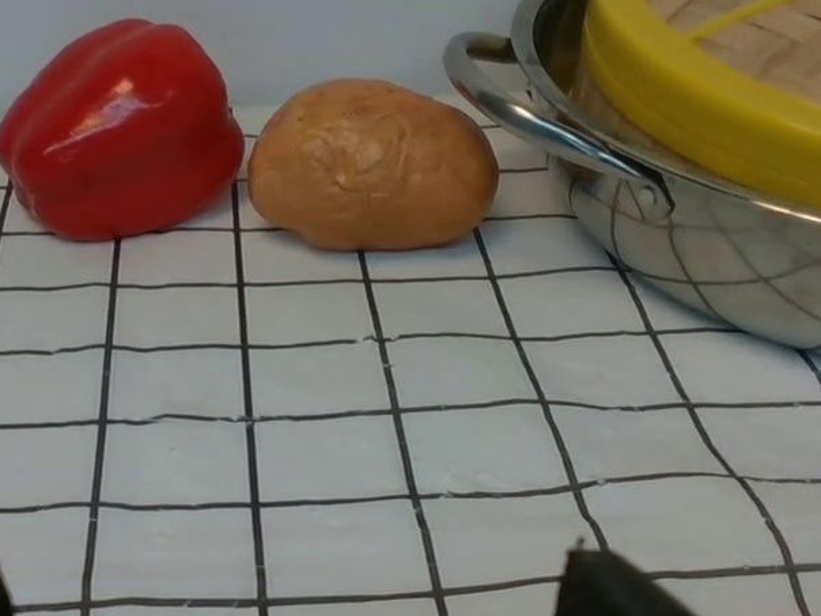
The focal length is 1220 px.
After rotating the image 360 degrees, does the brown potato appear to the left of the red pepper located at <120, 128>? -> No.
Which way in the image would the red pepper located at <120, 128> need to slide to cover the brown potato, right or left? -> Right.
